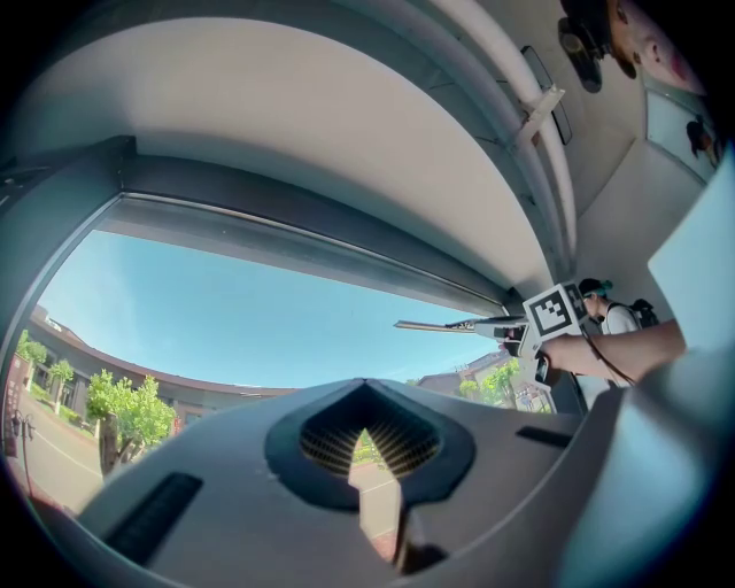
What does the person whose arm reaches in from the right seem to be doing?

They seem to be working a hand-held device in front of the window, though the exact job isn't clear.

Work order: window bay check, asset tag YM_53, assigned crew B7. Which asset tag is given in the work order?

The asset tag in the work order is YM_53.

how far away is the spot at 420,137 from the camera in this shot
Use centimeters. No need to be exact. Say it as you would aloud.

Twenty-eight centimetres.

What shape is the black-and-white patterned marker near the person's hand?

Square

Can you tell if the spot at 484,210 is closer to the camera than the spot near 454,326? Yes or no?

No.

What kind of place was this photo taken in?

It was taken indoors beside a large window that looks out on trees and a low building.

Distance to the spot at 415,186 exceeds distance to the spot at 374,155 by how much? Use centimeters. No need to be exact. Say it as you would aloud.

Seven centimetres.

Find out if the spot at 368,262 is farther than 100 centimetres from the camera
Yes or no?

No.

